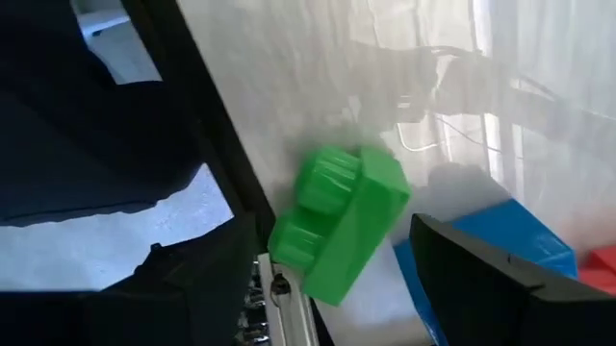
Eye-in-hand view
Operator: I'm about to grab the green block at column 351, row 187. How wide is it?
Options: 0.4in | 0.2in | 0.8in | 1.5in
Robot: 1.5in
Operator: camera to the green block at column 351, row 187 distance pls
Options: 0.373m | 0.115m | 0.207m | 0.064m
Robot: 0.115m
